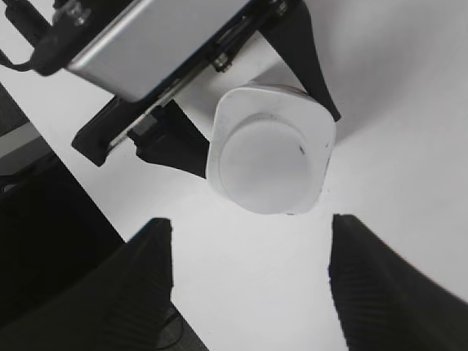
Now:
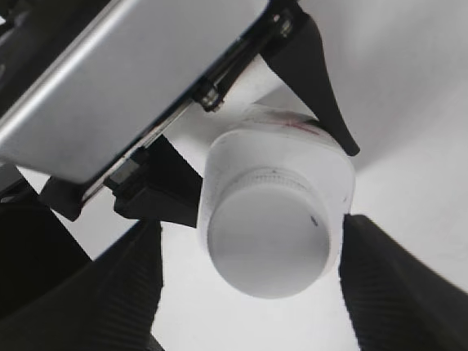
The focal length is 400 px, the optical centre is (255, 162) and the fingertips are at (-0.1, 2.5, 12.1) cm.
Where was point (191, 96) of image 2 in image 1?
[206, 58]
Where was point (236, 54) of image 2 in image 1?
[241, 29]
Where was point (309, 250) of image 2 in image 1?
[298, 172]
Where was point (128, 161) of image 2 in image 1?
[148, 116]
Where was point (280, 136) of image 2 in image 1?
[277, 92]
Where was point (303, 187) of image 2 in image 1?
[295, 128]
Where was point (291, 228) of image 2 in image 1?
[285, 155]
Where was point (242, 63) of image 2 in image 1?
[246, 36]
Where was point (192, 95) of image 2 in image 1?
[207, 56]
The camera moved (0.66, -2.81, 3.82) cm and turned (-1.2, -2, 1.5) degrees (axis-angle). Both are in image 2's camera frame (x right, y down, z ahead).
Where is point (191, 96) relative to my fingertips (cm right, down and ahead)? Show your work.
Same point in image 1: (206, 58)
Lens distortion: small
With the camera's turn undone = (206, 58) rotated by (1.2, 2, -1.5) degrees = (217, 51)
Parallax in y = 51 - 96 = -45 px
Pixels from centre = 51 - 162 = -111 px
Depth = (focal length * move down - pixels from centre * move ahead) / parallax = (400 * (-2.81) - (-111) * 3.82) / (-45) = (-1124 - (-424.02)) / (-45) = -699.98 / (-45) = 15.6 cm
Right of the camera = (x - centre x) * depth / focal length = (191 - 255) * 15.6 / 400 = -2.5 cm
Down from the camera = (y - centre y) * depth / focal length = (96 - 162) * 15.6 / 400 = -2.6 cm
From the fingertips = (right, down, depth) - fingertips = (-2.5, -2.6, 15.6) - (-0.1, 2.5, 12.1) = (-2.4, -5.1, 3.5) cm
Is that point where the fingertips would close? no
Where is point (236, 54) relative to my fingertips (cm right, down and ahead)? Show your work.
Same point in image 1: (241, 29)
Lens distortion: small
With the camera's turn undone = (241, 29) rotated by (1.2, 2, -1.5) degrees = (251, 20)
Parallax in y = 20 - 54 = -34 px
Pixels from centre = 20 - 162 = -142 px
Depth = (focal length * move down - pixels from centre * move ahead) / parallax = (400 * (-2.81) - (-142) * 3.82) / (-34) = (-1124 - (-542.44)) / (-34) = -581.56 / (-34) = 17.1 cm
Right of the camera = (x - centre x) * depth / focal length = (236 - 255) * 17.1 / 400 = -0.8 cm
Down from the camera = (y - centre y) * depth / focal length = (54 - 162) * 17.1 / 400 = -4.6 cm
From the fingertips = (right, down, depth) - fingertips = (-0.8, -4.6, 17.1) - (-0.1, 2.5, 12.1) = (-0.7, -7.1, 5.0) cm
Is that point where the fingertips would close? no
